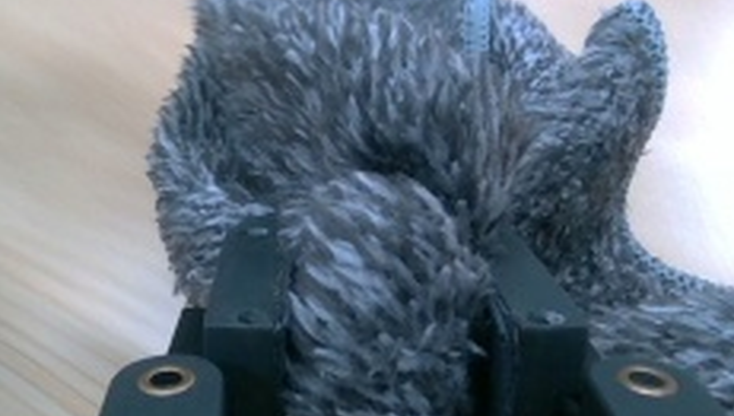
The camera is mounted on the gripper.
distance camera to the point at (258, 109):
10.8 cm
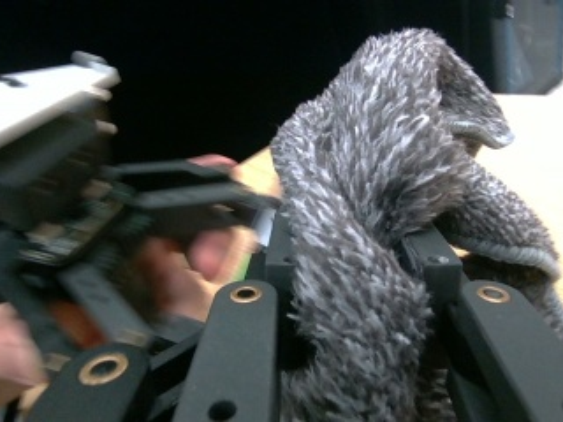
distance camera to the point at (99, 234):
16.2 cm
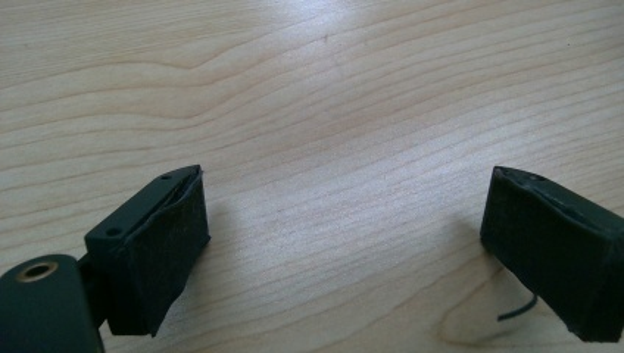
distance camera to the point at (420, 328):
11.3 cm
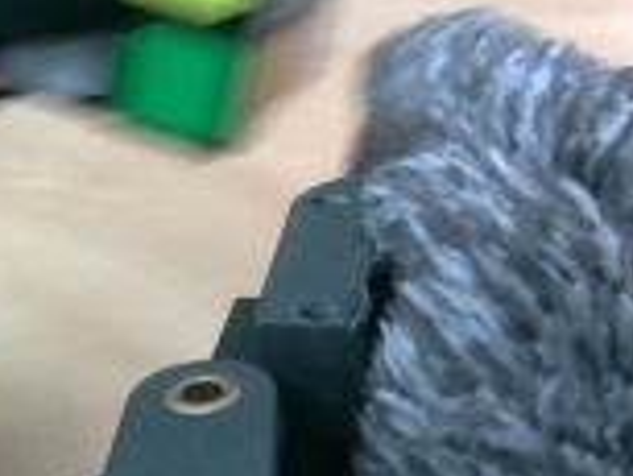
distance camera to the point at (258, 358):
7.8 cm
